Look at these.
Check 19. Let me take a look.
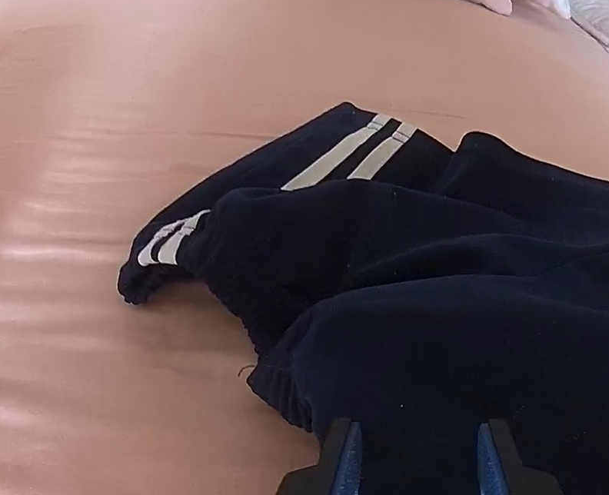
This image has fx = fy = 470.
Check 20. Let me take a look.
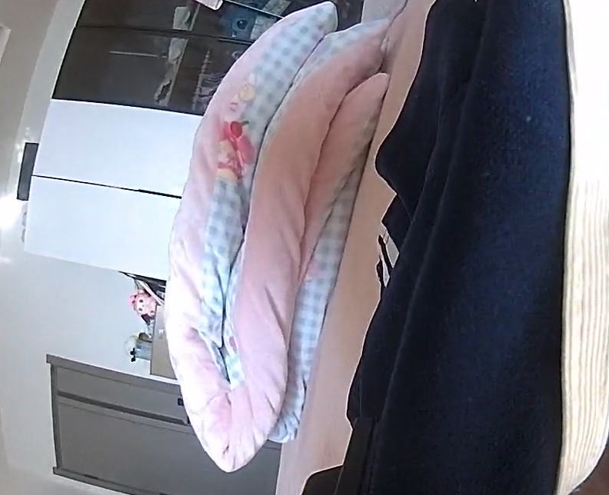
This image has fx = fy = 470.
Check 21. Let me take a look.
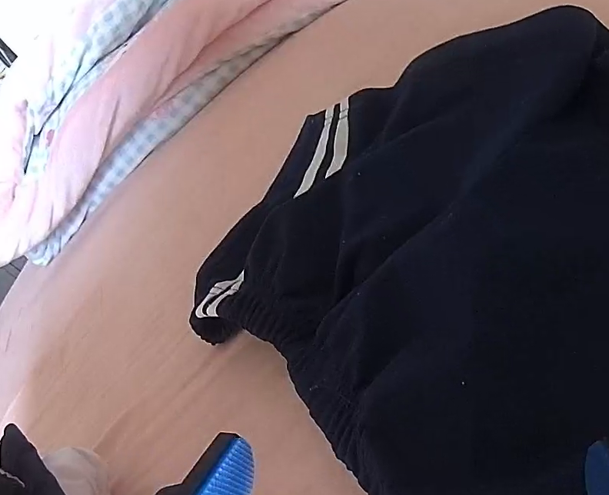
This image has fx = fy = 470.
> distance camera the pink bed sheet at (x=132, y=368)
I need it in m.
0.372
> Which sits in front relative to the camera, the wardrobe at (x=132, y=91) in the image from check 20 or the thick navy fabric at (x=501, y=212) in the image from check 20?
thick navy fabric
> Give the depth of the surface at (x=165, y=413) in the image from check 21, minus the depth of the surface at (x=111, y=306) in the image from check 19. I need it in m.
0.066
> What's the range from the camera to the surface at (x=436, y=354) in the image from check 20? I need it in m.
0.071
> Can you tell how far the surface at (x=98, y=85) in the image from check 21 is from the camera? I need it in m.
0.730
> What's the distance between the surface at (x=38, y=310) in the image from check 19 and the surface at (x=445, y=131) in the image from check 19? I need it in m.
0.321
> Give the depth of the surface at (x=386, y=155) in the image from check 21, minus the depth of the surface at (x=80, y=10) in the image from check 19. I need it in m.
-0.242
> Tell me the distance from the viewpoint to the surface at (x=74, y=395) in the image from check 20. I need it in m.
2.690
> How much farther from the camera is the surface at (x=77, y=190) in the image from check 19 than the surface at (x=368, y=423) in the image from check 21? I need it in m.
0.139
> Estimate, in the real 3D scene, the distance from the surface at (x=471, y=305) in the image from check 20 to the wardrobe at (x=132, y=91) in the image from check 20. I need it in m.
2.418
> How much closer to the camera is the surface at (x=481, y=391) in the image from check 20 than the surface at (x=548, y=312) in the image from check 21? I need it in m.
0.067
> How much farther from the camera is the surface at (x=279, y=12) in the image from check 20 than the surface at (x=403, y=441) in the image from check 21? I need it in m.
1.999
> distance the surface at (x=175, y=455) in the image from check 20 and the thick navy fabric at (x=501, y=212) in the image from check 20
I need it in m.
3.090
